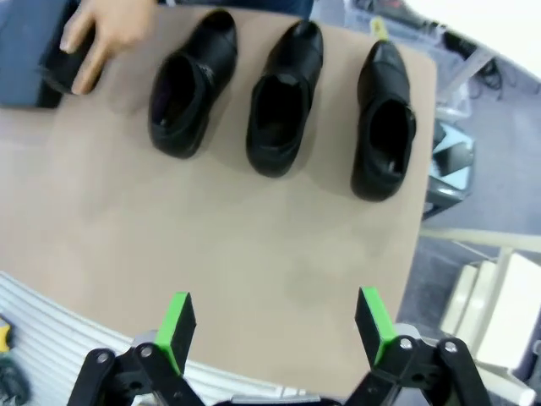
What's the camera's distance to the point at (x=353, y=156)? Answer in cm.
about 44.3 cm
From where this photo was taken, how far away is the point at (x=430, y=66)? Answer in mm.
about 458 mm
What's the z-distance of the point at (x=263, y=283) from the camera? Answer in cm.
about 42.8 cm
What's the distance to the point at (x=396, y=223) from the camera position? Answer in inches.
about 17.0 in
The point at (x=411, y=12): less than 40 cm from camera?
no
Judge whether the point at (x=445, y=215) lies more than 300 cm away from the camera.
no
